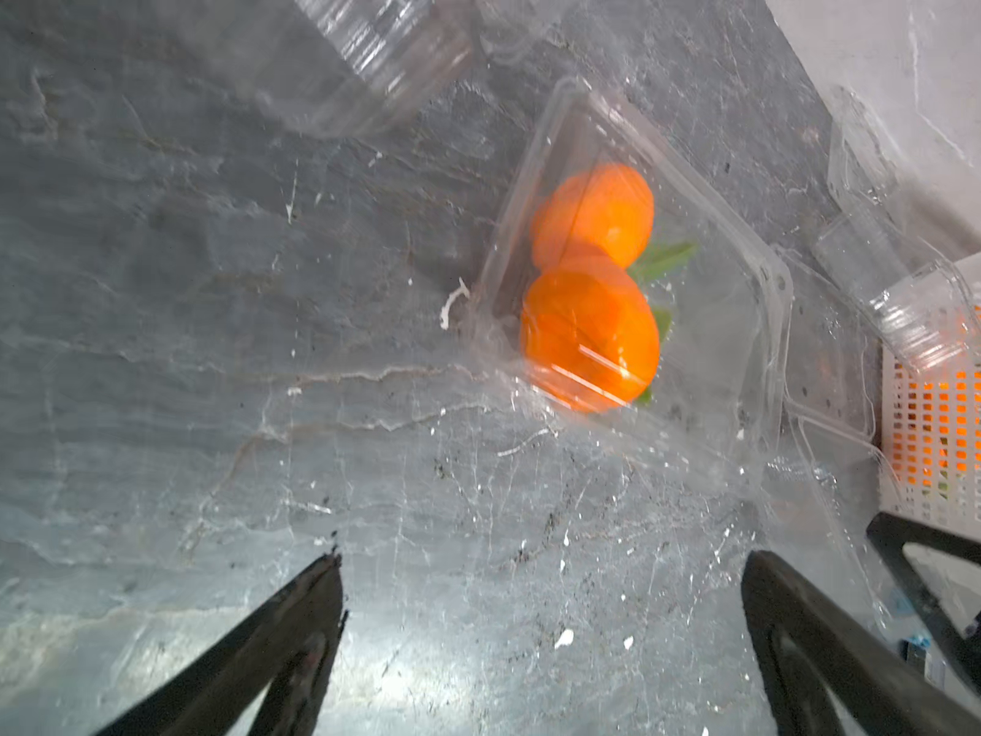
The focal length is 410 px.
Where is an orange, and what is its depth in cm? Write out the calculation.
Position in the image: (587, 320)
Edges: (535, 280), (640, 394)
Span in pixels = sqrt((640 - 535)^2 + (394 - 280)^2) = 155 px
True span ≈ 6.5 cm
Depth = focal length * true span / span in pixels = 410 * 6.5 / 155 = 17.2 cm
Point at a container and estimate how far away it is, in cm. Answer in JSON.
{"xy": [710, 417], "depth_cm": 31.2}
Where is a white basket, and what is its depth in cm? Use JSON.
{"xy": [967, 425], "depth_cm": 39.7}
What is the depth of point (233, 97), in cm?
16.0
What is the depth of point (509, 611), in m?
0.215
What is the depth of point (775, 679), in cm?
8.6
